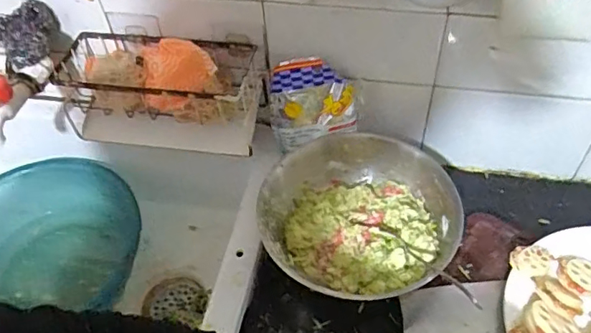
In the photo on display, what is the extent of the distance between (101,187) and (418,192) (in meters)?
0.49

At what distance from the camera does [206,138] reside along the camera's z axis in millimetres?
632

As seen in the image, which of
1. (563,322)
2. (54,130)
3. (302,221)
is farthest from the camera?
(54,130)

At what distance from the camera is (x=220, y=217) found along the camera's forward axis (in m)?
0.81

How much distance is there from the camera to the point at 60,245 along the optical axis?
822 mm

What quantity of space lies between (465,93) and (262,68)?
0.803ft

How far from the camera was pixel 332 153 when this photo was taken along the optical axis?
2.125 ft

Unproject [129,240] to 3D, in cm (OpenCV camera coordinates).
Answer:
(-26.9, 11.9, 83.6)

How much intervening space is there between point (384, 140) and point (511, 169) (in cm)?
17.9

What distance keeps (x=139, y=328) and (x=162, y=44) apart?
0.33m

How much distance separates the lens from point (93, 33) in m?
0.65

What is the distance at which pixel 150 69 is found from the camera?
0.57 m

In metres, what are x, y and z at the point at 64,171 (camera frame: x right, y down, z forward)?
(-0.351, 0.007, 0.784)

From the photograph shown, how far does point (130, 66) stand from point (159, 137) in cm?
9.5

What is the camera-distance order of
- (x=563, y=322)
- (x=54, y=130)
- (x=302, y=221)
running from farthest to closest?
1. (x=54, y=130)
2. (x=302, y=221)
3. (x=563, y=322)

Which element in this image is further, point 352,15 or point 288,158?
point 288,158

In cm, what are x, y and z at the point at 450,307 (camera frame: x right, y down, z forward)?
(16.7, 15.3, 55.7)

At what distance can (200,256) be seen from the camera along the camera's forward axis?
2.614 ft

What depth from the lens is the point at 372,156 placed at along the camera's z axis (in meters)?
0.66

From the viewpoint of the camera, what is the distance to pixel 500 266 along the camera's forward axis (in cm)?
57.5

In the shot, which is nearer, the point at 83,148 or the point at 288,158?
the point at 288,158

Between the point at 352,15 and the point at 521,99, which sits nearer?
the point at 352,15

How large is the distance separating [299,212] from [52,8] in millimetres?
391
